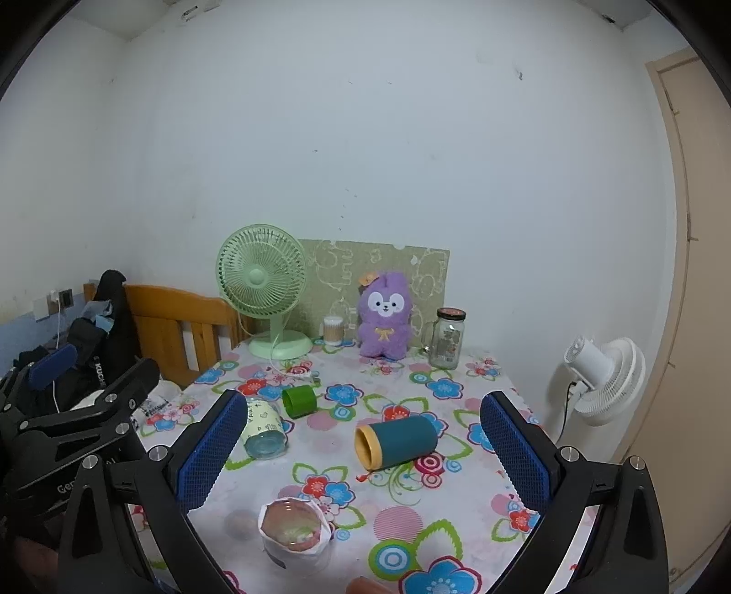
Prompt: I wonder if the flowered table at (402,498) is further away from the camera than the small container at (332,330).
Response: No.

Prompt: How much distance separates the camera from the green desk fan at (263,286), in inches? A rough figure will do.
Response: 23 inches or so.

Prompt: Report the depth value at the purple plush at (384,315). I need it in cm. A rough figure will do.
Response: It's roughly 70 centimetres from the lens.

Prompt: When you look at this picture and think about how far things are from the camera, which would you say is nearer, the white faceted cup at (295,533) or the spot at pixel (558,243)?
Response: The white faceted cup at (295,533) sits closer.

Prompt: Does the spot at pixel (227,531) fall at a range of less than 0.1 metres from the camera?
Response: No.

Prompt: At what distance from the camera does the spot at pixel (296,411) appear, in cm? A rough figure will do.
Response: Looks like 44 centimetres.

